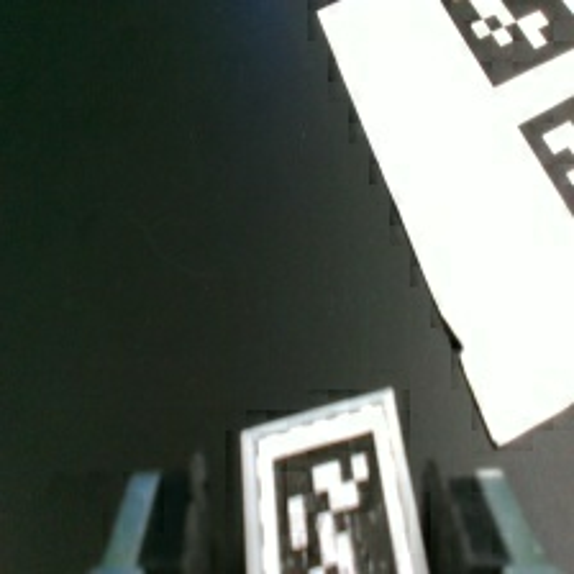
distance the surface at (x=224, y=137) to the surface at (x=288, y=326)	0.058 meters
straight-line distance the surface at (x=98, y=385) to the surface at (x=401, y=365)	0.088 meters
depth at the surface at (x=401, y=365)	0.116 meters
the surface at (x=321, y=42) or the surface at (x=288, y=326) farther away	the surface at (x=321, y=42)
